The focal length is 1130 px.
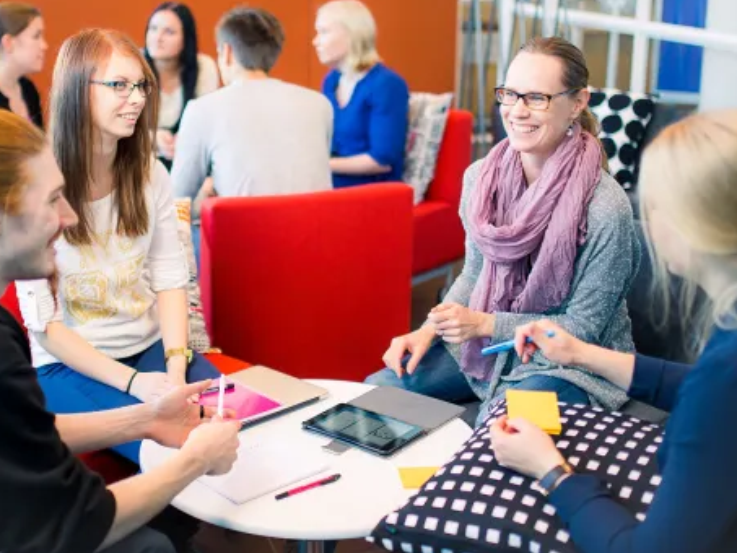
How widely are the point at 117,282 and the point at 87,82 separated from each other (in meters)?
0.49

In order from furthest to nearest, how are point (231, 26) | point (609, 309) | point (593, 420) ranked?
point (231, 26)
point (609, 309)
point (593, 420)

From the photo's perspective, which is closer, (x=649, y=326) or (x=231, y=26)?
(x=649, y=326)

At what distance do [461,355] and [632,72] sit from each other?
2.89 metres

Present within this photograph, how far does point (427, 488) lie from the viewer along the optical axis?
6.39 feet

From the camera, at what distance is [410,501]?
1928mm

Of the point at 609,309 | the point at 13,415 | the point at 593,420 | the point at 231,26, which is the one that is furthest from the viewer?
the point at 231,26

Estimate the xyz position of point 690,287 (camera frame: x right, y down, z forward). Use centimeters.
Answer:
(50, 2, 179)

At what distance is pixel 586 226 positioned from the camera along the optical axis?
259 centimetres

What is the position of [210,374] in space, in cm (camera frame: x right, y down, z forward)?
(-39, 24, 278)

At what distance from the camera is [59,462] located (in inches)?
65.8

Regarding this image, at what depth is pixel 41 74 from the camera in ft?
19.7

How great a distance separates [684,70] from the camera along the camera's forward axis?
479 cm

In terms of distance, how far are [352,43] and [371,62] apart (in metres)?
0.12

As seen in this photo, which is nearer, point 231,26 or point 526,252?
point 526,252

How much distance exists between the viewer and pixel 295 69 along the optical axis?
6.63 m

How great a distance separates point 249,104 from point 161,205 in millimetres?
1112

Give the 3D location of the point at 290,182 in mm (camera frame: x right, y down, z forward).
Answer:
(-272, -326, 3933)

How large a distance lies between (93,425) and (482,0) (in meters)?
5.53

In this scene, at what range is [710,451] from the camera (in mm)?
1550

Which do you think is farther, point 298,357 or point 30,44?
point 30,44

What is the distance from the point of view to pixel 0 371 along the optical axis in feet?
5.19

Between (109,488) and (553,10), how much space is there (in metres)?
4.73
